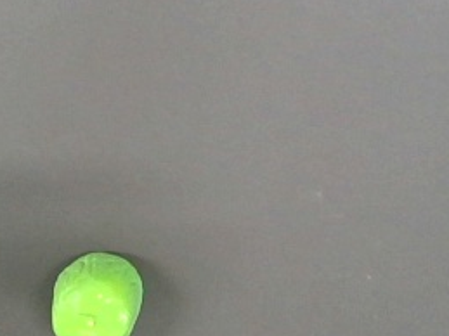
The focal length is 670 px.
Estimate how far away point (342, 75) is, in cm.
54.2
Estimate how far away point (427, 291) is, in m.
0.58
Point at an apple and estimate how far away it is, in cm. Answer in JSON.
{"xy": [97, 303], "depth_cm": 50.9}
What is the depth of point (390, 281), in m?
0.58
